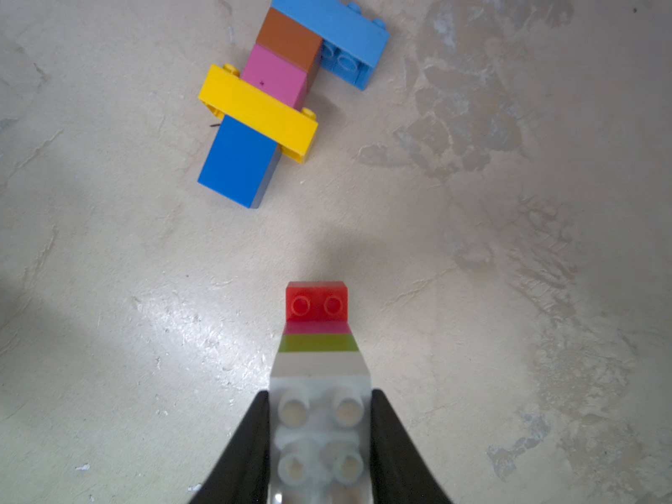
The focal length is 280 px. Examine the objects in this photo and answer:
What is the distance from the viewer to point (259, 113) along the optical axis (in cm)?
15.3

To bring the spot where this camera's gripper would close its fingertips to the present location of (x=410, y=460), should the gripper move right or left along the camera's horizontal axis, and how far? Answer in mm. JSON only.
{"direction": "right", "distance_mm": 22}

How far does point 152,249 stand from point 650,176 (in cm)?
36.5

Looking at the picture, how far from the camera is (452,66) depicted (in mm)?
197

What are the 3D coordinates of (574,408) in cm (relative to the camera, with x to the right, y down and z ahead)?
(19.3, 11.8, 24.2)

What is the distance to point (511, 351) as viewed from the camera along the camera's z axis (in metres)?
0.228

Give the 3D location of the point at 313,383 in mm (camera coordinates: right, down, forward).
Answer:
(-7, 38, 88)

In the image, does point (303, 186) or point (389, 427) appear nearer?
point (389, 427)

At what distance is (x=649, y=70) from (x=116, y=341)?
16.51 inches

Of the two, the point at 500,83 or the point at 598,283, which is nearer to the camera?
the point at 500,83

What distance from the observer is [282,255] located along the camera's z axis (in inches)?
7.75

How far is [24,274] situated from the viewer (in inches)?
6.95

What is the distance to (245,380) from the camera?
20.4 centimetres

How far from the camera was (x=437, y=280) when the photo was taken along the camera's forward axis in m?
0.213

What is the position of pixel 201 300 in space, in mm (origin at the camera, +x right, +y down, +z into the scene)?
(-94, 31, 193)

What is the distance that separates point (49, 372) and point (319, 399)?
220 millimetres

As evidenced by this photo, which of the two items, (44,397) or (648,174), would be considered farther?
(648,174)

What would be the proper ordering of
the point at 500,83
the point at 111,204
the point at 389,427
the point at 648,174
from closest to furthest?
the point at 389,427
the point at 111,204
the point at 500,83
the point at 648,174

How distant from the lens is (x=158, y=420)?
200 mm

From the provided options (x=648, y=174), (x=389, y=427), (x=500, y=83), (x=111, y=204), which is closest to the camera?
(x=389, y=427)

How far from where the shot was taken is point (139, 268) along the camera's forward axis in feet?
0.609

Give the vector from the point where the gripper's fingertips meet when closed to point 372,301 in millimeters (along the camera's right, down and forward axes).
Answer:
(31, -16, 114)

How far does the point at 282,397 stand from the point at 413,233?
0.150 metres

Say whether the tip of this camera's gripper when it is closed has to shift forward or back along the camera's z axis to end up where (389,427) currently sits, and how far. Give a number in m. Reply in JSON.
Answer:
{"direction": "back", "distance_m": 0.018}

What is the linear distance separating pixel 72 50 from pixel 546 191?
330 mm

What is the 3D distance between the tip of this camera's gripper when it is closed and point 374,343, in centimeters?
12.3

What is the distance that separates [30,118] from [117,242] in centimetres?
8.7
